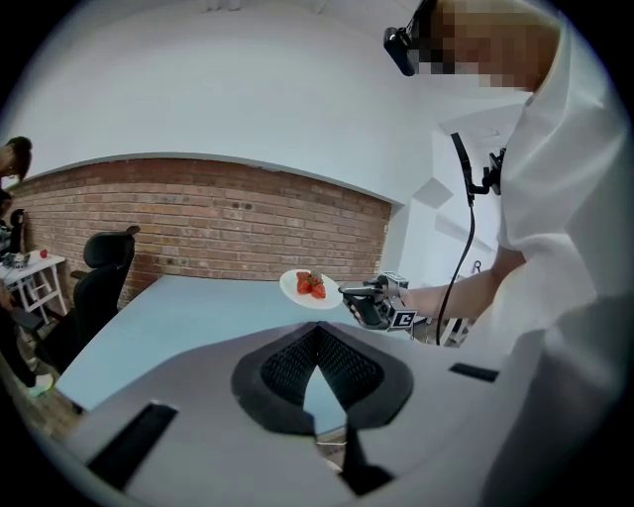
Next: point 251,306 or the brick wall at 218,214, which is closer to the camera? point 251,306
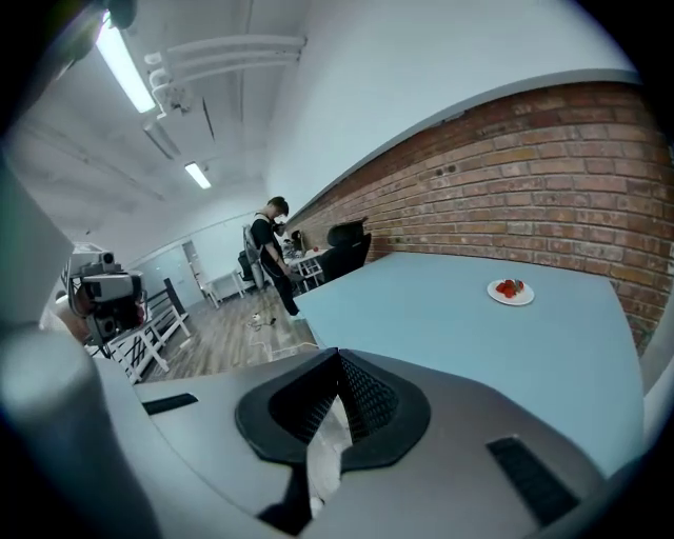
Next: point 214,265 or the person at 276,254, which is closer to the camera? the person at 276,254
